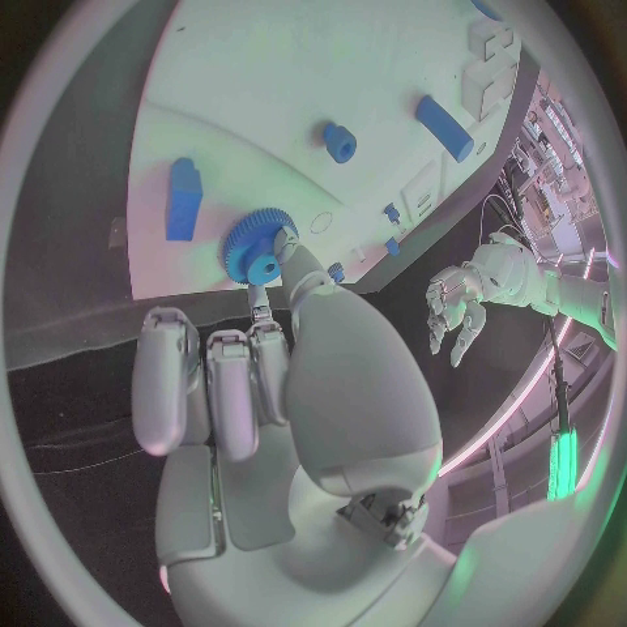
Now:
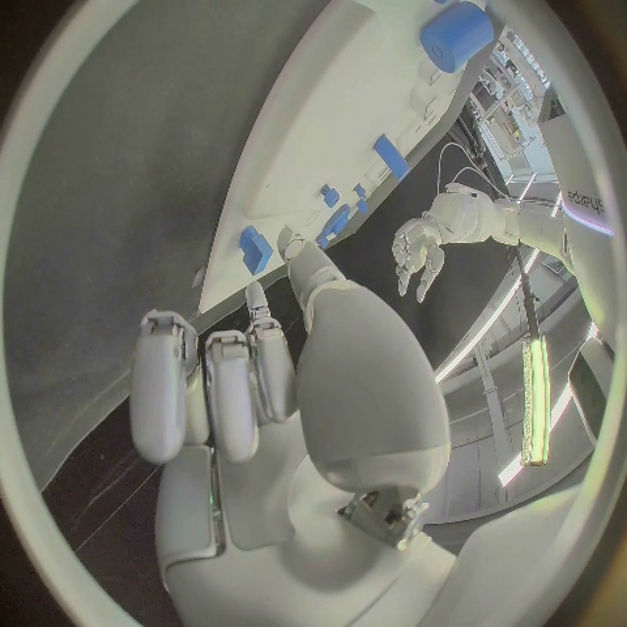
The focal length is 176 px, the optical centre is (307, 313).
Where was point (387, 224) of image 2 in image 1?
[417, 287]
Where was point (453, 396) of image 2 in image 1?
[460, 488]
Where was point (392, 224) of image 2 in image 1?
[422, 288]
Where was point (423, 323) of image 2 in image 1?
[442, 404]
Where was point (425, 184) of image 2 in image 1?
[461, 249]
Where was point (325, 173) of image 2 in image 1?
[344, 93]
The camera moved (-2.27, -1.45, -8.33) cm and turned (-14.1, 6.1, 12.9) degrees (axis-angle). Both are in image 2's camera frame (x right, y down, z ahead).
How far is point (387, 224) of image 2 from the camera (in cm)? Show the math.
In image 1: (417, 287)
Lens distortion: too large to triangulate
Depth by eye: about 79.7 cm
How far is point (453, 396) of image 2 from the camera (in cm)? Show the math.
In image 1: (460, 488)
Lens distortion: too large to triangulate
Depth by eye: about 200.3 cm
